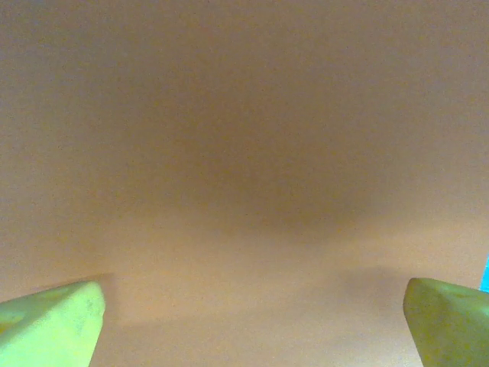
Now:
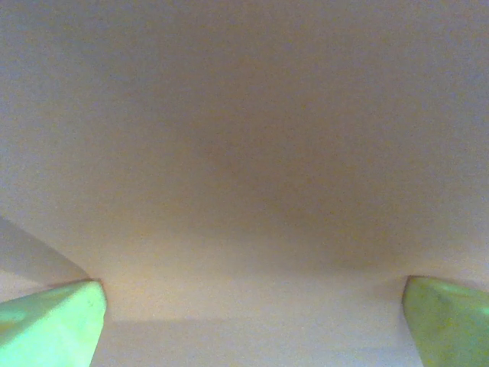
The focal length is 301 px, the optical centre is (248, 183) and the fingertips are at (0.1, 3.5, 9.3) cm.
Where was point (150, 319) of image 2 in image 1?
[146, 318]
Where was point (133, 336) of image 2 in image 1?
[130, 334]
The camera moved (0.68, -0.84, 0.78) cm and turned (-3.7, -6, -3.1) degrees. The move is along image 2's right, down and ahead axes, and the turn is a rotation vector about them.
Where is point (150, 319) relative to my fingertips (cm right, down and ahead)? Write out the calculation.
Match in image 1: (146, 318)
Lens distortion: small
With the camera's turn undone = (146, 318) rotated by (3.7, 6, 3.1) degrees = (176, 287)
Disparity in y = 287 - 319 = -32 px
Pixels from centre = 287 - 183 = 104 px
Depth = (focal length * move down - pixels from centre * move ahead) / disparity = (301 * (-0.84) - 104 * 0.78) / (-32) = (-252.84 - 81.12) / (-32) = -333.96 / (-32) = 10.4 cm
Right of the camera = (x - centre x) * depth / focal length = (150 - 248) * 10.4 / 301 = -3.4 cm
Down from the camera = (y - centre y) * depth / focal length = (319 - 183) * 10.4 / 301 = 4.7 cm
From the fingertips = (right, down, depth) - fingertips = (-3.4, 4.7, 10.4) - (0.1, 3.5, 9.3) = (-3.5, 1.2, 1.1) cm
Between the fingers? maybe
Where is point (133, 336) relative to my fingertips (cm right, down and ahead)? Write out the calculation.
Match in image 1: (130, 334)
Lens distortion: small
With the camera's turn undone = (130, 334) rotated by (3.7, 6, 3.1) degrees = (161, 300)
Disparity in y = 300 - 336 = -36 px
Pixels from centre = 300 - 183 = 117 px
Depth = (focal length * move down - pixels from centre * move ahead) / disparity = (301 * (-0.84) - 117 * 0.78) / (-36) = (-252.84 - 91.26) / (-36) = -344.1 / (-36) = 9.6 cm
Right of the camera = (x - centre x) * depth / focal length = (133 - 248) * 9.6 / 301 = -3.7 cm
Down from the camera = (y - centre y) * depth / focal length = (336 - 183) * 9.6 / 301 = 4.9 cm
From the fingertips = (right, down, depth) - fingertips = (-3.7, 4.9, 9.6) - (0.1, 3.5, 9.3) = (-3.8, 1.4, 0.3) cm
Between the fingers? maybe
